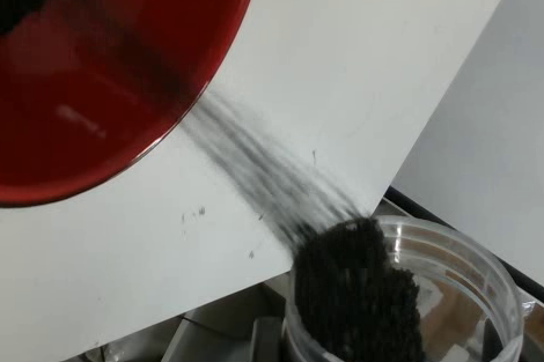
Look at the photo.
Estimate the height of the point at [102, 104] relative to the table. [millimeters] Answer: 41 millimeters.
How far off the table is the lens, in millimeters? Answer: 216 millimeters.
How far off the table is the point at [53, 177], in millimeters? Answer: 58 millimeters.
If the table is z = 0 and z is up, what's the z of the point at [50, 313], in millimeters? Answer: 0 millimeters.
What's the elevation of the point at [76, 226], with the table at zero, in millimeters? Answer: 0 millimeters.
